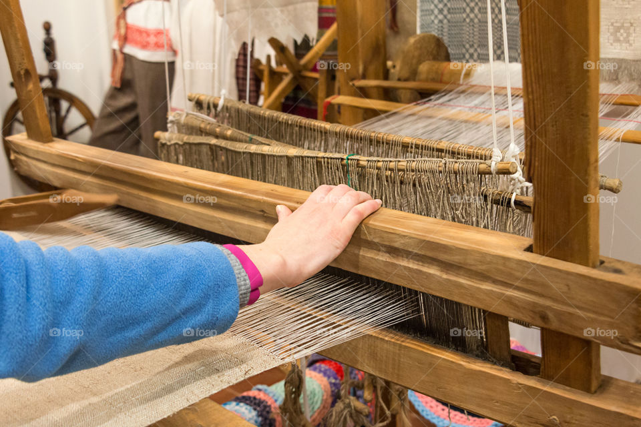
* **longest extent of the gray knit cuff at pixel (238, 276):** 3 inches.
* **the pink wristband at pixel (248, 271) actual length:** 3 inches.
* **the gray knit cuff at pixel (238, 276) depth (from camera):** 45 inches.
